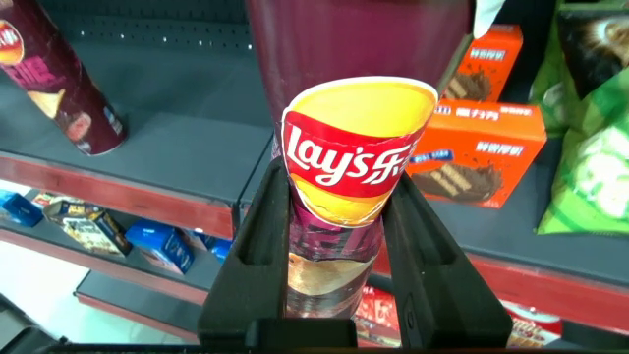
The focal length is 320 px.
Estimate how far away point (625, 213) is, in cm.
29.0
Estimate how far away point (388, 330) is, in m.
0.582
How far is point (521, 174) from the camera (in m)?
0.292
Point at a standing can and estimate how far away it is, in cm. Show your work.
Pixel: (64, 79)
Opposite edges: (29, 94), (78, 59)
Apparent span = sqrt((78 - 29)^2 + (94 - 59)^2) = 60 px
Real span: about 6.3 cm
Depth = focal length * real span / apparent span = 320 * 6.3 / 60 = 33.6 cm
